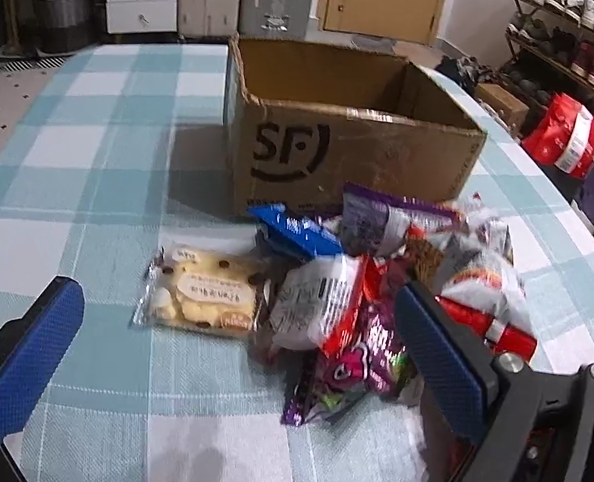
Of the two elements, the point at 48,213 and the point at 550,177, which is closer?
the point at 48,213

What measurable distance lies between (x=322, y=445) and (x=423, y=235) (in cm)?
18.3

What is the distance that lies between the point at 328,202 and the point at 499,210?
0.27 meters

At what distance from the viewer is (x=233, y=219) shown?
366 mm

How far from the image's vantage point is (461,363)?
80mm

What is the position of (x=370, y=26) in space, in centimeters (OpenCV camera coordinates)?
(72.8, -188.1, 294.5)

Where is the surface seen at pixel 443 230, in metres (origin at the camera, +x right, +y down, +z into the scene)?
(0.131, -0.005, 0.317)

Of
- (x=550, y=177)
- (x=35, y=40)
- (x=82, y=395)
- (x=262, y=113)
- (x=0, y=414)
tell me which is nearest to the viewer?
(x=0, y=414)

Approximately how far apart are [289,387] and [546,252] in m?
0.38

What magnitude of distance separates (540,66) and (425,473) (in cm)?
248.7

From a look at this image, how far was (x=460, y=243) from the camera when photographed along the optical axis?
0.853 feet

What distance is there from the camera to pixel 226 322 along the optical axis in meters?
0.27

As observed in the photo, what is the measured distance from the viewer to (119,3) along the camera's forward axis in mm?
1730

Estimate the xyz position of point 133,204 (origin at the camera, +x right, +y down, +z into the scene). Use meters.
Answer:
(-0.163, -0.034, 0.348)

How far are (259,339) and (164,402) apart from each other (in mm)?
85

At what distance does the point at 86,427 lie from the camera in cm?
20.3

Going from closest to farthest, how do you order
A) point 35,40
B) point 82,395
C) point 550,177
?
point 82,395 → point 550,177 → point 35,40

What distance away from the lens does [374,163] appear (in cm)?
33.0

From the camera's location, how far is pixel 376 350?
23.2 centimetres

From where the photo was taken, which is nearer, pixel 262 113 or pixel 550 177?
pixel 262 113

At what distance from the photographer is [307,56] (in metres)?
0.43

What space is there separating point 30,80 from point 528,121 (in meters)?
2.88
